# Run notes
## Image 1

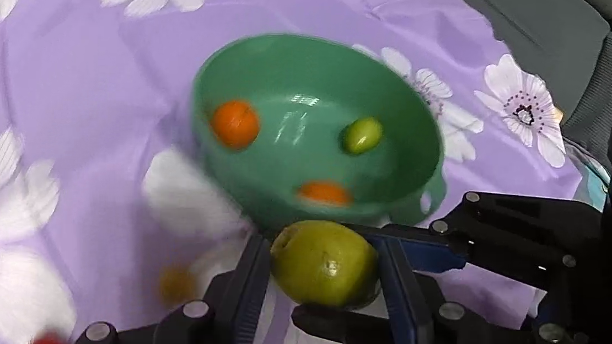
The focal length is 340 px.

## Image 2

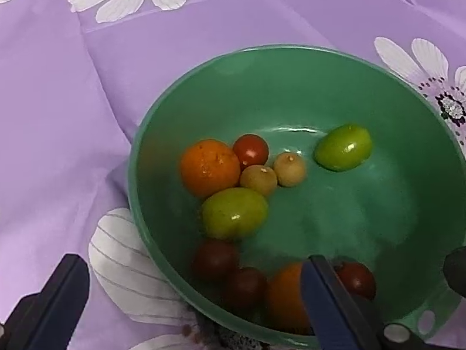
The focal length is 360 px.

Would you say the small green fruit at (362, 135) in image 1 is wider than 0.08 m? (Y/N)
N
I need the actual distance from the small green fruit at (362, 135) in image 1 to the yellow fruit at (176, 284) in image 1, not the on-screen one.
0.212 m
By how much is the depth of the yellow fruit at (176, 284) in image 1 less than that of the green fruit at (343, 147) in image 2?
0.067 m
